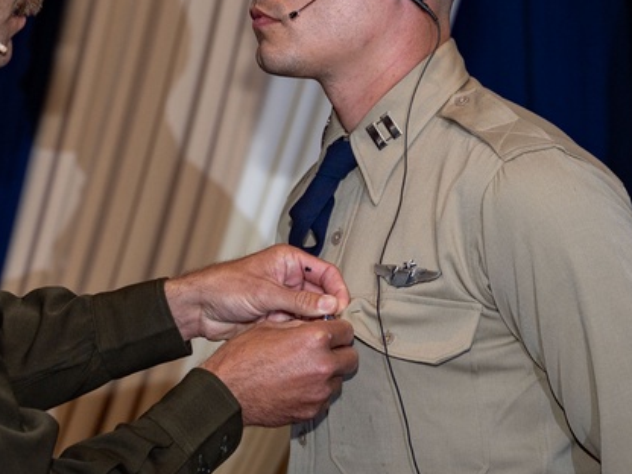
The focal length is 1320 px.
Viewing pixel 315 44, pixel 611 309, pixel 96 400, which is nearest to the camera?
pixel 611 309

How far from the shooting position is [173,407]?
66.8 inches

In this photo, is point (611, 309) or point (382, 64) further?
point (382, 64)

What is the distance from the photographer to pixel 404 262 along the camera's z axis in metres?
1.84

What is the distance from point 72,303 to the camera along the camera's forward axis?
211 cm

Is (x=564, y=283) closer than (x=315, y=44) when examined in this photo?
Yes

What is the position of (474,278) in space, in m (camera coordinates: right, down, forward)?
(0.21, 0.05, 1.79)

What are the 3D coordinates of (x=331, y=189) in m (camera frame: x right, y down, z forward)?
(0.02, -0.07, 2.04)

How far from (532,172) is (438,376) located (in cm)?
31

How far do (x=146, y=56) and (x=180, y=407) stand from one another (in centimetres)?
155

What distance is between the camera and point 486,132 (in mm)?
1821

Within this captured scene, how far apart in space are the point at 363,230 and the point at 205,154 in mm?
1274

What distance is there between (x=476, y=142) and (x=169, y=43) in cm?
141

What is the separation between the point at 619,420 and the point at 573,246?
0.21 m

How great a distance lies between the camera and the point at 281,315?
1.92 meters

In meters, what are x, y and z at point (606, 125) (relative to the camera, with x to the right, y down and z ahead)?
(0.74, -0.29, 3.47)

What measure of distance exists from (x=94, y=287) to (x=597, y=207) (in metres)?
1.63

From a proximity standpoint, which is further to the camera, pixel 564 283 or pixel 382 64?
pixel 382 64

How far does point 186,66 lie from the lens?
312cm

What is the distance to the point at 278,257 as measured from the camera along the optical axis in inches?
75.9

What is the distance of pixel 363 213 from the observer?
196 cm

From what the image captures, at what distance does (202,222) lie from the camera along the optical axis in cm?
315

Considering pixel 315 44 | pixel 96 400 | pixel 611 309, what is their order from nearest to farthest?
pixel 611 309 < pixel 315 44 < pixel 96 400
